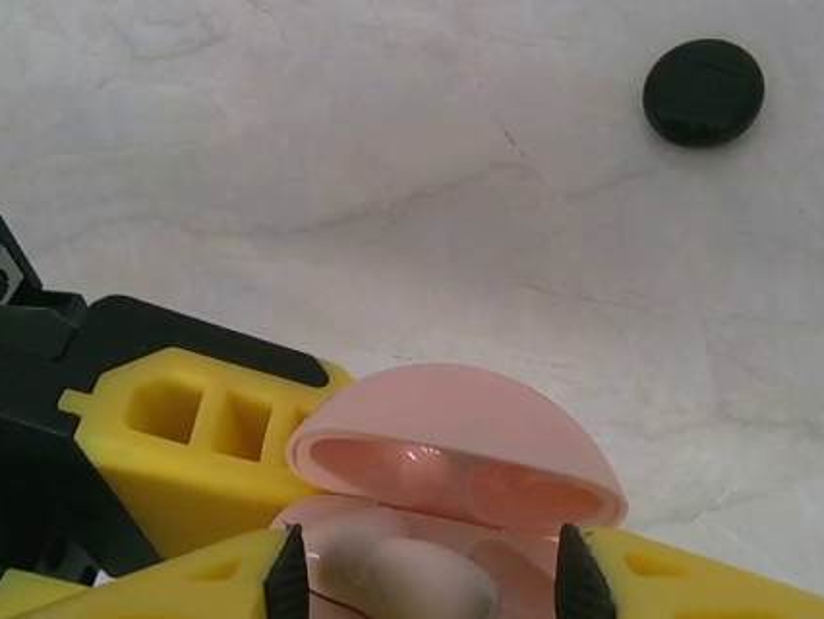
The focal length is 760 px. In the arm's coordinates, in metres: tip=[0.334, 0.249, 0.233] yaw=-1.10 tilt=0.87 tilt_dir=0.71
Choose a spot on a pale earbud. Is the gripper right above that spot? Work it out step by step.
Pale earbud: at (399, 598)
Where the gripper would land: (447, 569)
Gap right in the picture ~ -0.006 m
Gap up in the picture ~ -0.004 m
Picture right, in the arm's axes = (cos(yaw), sin(yaw)) = (cos(-1.10), sin(-1.10)) = (0.454, -0.891)
Picture up, in the arm's axes = (-sin(yaw), cos(yaw)) = (0.891, 0.454)
Move = gap right * picture right + gap up * picture up = -0.006 * (0.454, -0.891) + (-0.004) * (0.891, 0.454) = (-0.006, 0.004) m
Goal = tip + move = (0.334, 0.249) + (-0.006, 0.004) = (0.328, 0.253) m
Distance to move = sqrt((-0.006)**2 + 0.004**2) = 0.007 m
Lined up (within 0.02 m)? 0.007 < 0.02, so yes
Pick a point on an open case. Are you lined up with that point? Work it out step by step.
Open case: at (457, 455)
Where the gripper would land: (447, 569)
Gap right in the picture ~ 0.003 m
Gap up in the picture ~ 0.014 m
Picture right, in the arm's axes = (cos(yaw), sin(yaw)) = (cos(-1.10), sin(-1.10)) = (0.454, -0.891)
Picture up, in the arm's axes = (-sin(yaw), cos(yaw)) = (0.891, 0.454)
Move = gap right * picture right + gap up * picture up = 0.003 * (0.454, -0.891) + 0.014 * (0.891, 0.454) = (0.014, 0.004) m
Goal = tip + move = (0.334, 0.249) + (0.014, 0.004) = (0.348, 0.253) m
Distance to move = sqrt(0.014**2 + 0.004**2) = 0.015 m
Lined up (within 0.02 m)? 0.015 < 0.02, so yes
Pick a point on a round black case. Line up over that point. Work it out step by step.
Round black case: at (703, 91)
Where the gripper would land: (447, 569)
Gap right in the picture ~ 0.066 m
Gap up in the picture ~ 0.191 m
Picture right, in the arm's axes = (cos(yaw), sin(yaw)) = (cos(-1.10), sin(-1.10)) = (0.454, -0.891)
Picture up, in the arm's axes = (-sin(yaw), cos(yaw)) = (0.891, 0.454)
Move = gap right * picture right + gap up * picture up = 0.066 * (0.454, -0.891) + 0.191 * (0.891, 0.454) = (0.200, 0.028) m
Goal = tip + move = (0.334, 0.249) + (0.200, 0.028) = (0.534, 0.277) m
Distance to move = sqrt(0.200**2 + 0.028**2) = 0.202 m
Lined up before moving (within 0.02 m)? 0.202 >= 0.02, so no
